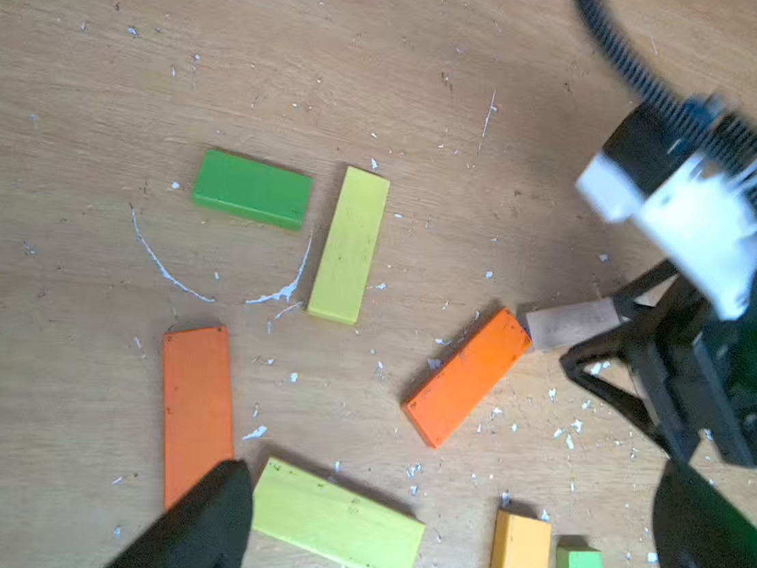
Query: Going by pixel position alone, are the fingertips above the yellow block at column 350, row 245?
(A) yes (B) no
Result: (B) no
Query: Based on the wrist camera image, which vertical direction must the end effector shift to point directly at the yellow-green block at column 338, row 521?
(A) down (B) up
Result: (A) down
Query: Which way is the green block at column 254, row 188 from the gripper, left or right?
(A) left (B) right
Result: (A) left
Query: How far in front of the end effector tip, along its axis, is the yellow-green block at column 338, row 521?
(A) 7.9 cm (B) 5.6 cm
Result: (A) 7.9 cm
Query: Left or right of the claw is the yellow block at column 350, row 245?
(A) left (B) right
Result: (A) left
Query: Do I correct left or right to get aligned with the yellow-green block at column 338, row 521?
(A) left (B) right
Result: (A) left
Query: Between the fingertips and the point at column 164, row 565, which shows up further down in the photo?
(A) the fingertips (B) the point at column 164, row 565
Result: (B) the point at column 164, row 565
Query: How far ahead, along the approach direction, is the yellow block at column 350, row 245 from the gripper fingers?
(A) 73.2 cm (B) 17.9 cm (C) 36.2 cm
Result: (B) 17.9 cm
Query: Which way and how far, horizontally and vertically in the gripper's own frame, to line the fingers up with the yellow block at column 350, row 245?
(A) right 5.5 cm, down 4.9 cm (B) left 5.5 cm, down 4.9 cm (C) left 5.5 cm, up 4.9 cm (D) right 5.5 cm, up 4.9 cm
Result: (B) left 5.5 cm, down 4.9 cm
